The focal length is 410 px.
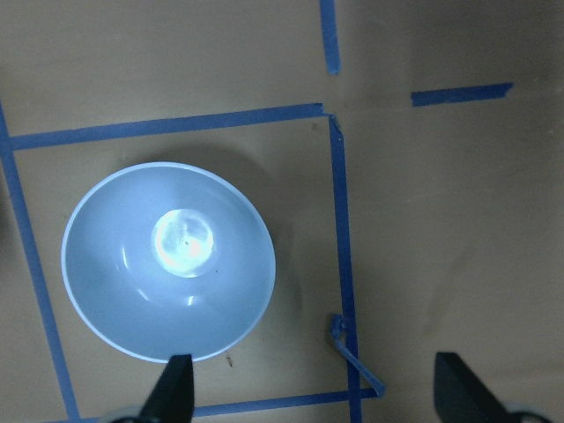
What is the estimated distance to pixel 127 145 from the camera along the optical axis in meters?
0.297

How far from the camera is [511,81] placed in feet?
0.960

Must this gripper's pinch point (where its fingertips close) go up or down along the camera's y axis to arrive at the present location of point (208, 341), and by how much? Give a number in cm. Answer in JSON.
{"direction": "down", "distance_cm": 3.5}

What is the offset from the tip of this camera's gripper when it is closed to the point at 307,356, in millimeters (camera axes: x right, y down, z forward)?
(7, 63, 180)

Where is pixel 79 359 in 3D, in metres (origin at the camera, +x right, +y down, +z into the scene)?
(-0.171, 0.123, 0.337)

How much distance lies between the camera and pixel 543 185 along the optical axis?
0.311m

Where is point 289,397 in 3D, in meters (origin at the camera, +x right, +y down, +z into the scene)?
(0.003, 0.160, 0.349)

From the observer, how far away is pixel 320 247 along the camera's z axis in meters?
0.318

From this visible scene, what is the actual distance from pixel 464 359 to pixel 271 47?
296mm

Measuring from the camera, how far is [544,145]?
0.304 meters

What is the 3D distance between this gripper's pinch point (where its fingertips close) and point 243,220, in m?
0.149

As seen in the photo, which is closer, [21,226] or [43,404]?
[21,226]

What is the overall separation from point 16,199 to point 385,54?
290mm

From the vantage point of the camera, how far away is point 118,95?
0.288 meters

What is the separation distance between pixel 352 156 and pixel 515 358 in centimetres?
22.5

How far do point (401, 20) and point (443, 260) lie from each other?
18.2cm

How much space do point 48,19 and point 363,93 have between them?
0.728 feet

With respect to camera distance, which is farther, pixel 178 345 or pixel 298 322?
pixel 298 322

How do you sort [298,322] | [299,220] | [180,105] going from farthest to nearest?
[298,322], [299,220], [180,105]

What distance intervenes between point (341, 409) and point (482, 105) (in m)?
0.273

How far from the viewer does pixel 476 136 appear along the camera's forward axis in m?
0.301

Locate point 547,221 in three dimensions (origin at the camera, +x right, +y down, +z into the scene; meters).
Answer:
(0.205, 0.008, 0.318)

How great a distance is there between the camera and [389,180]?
30.7cm

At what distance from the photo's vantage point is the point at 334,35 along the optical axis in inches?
11.12

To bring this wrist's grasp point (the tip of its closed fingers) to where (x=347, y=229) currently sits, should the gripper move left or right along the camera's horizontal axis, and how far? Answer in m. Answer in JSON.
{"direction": "right", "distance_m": 0.036}

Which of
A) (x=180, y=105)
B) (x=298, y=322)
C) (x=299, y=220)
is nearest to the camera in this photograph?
(x=180, y=105)

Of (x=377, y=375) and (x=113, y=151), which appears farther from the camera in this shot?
(x=377, y=375)
